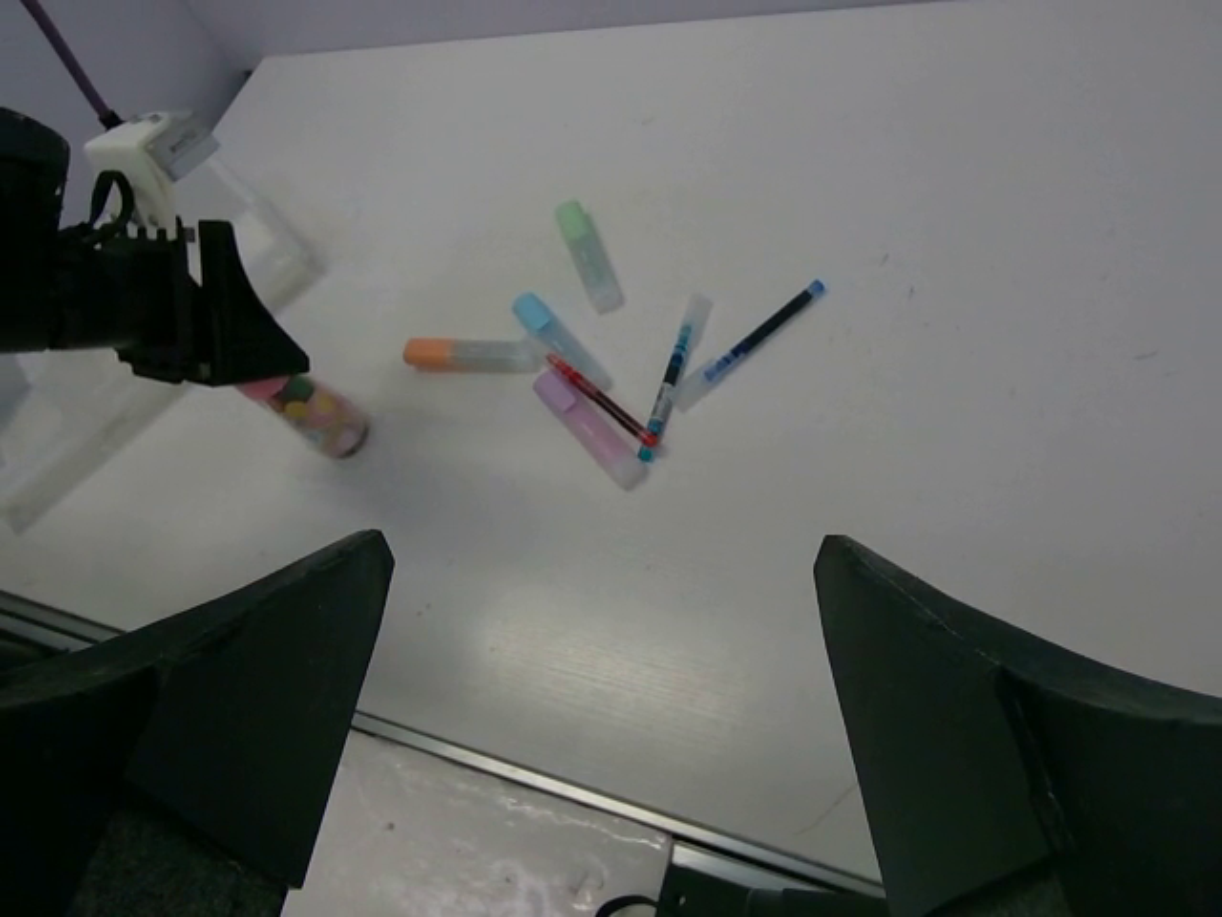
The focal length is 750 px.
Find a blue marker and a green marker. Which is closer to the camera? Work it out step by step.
Blue marker: pixel (697, 383), depth ≈ 53.9 cm
Green marker: pixel (579, 230), depth ≈ 63.9 cm
Comparison: 53.9 < 63.9
Closer: blue marker
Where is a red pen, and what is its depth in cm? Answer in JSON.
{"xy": [566, 371], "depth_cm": 56.0}
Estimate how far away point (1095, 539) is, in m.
0.419
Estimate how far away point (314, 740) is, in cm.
11.6
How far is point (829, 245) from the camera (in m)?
0.563
